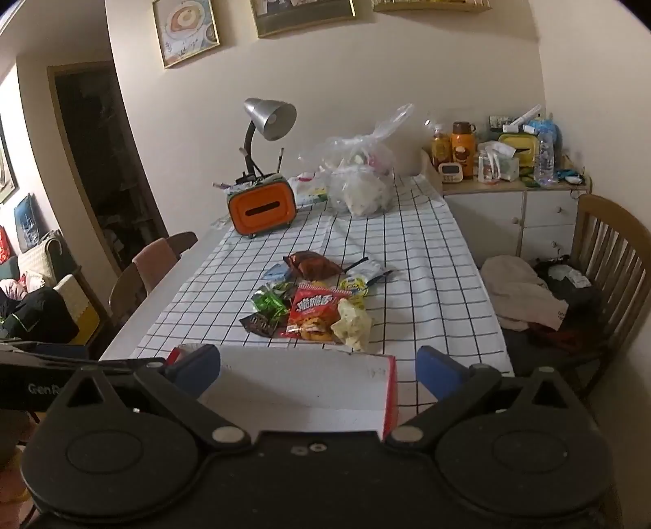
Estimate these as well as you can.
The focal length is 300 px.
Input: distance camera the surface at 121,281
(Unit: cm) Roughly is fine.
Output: 80
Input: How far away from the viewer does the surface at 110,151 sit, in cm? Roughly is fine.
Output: 259
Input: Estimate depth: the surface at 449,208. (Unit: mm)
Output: 859
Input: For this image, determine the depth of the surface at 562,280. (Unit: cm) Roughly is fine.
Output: 77
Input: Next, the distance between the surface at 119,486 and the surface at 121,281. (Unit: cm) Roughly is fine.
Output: 97
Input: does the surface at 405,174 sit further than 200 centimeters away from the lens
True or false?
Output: False.
